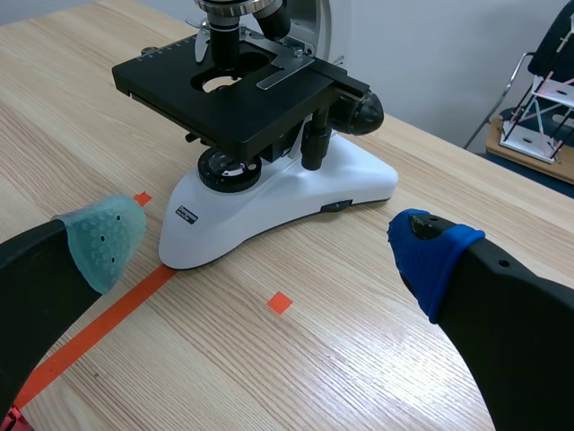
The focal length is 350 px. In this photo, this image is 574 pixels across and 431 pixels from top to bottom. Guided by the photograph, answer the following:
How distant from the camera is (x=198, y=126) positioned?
24.0 centimetres

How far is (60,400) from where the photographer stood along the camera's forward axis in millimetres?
282

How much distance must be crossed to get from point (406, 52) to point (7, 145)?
4.149ft

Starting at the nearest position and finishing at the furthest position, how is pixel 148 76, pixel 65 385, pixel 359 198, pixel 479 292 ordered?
pixel 479 292, pixel 148 76, pixel 65 385, pixel 359 198

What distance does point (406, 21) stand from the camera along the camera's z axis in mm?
1217

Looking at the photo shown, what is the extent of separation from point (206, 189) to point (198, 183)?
1.2 centimetres

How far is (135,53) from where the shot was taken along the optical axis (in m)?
0.647

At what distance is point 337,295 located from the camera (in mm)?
368

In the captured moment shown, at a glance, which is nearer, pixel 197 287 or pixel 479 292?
pixel 479 292

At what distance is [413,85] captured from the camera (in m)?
1.373

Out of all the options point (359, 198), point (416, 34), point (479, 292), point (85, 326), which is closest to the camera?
point (479, 292)

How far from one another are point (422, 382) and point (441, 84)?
1.279m

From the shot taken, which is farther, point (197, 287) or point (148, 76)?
point (197, 287)

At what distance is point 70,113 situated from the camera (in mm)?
518

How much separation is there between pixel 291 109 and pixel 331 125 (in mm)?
116

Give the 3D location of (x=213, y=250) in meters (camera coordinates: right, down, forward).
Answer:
(-0.081, 0.038, 0.355)

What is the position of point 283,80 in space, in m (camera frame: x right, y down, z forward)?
(-0.007, -0.107, 0.281)

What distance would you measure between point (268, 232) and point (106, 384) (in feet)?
0.704

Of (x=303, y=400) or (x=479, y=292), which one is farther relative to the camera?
(x=303, y=400)

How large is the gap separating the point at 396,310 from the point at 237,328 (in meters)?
0.164

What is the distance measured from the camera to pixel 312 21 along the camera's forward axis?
0.322 metres

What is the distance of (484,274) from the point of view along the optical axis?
8.1cm

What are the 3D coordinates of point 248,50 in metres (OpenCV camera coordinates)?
(-0.038, -0.142, 0.305)
